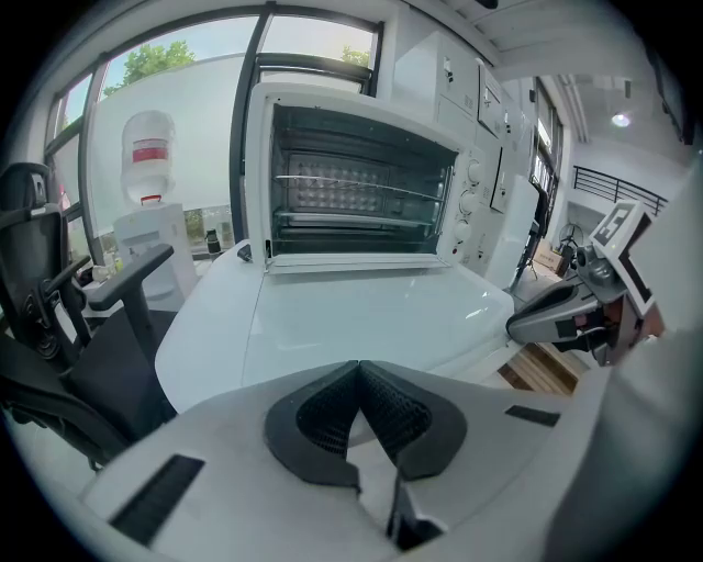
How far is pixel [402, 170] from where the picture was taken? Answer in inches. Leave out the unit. 15.4
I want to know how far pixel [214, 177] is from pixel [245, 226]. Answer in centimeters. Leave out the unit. 45.0
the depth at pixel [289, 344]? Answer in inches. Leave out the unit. 6.1
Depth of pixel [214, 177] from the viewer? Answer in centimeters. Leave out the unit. 85.5
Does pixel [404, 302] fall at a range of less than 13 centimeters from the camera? no
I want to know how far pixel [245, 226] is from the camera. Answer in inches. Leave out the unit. 40.4
